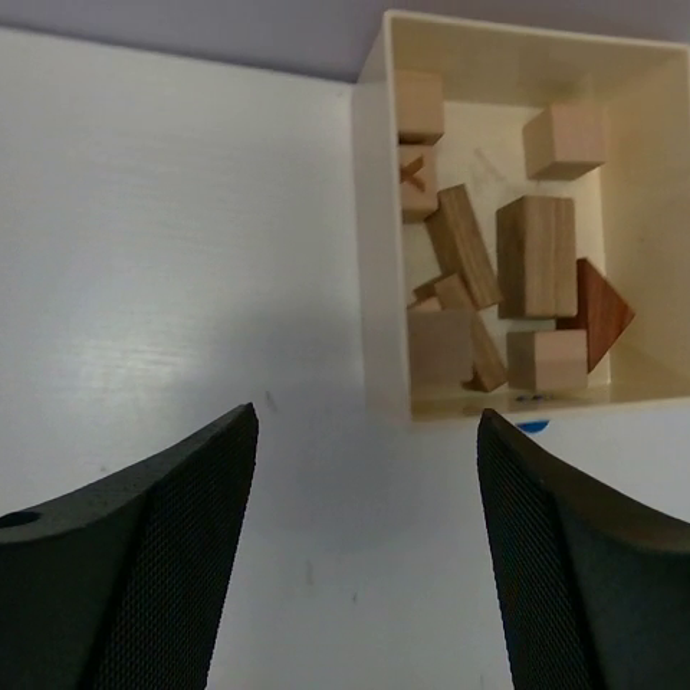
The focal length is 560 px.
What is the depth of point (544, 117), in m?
0.287
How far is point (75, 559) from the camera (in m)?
0.064
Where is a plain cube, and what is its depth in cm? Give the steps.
Location: (565, 140)
Endpoints: (523, 142), (604, 142)
Apparent size = 604 - 523 = 81 px
Physical size ≈ 4.1 cm
Depth = focal length * physical size / apparent size = 560 * 4.1 / 81 = 28.3 cm
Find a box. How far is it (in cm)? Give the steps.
Location: (500, 72)
Endpoints: (519, 28), (539, 417)
Apparent size = sqrt((539 - 519)^2 + (417 - 28)^2) = 390 px
Physical size ≈ 17.1 cm
Depth = focal length * physical size / apparent size = 560 * 17.1 / 390 = 24.6 cm
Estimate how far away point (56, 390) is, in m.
0.248
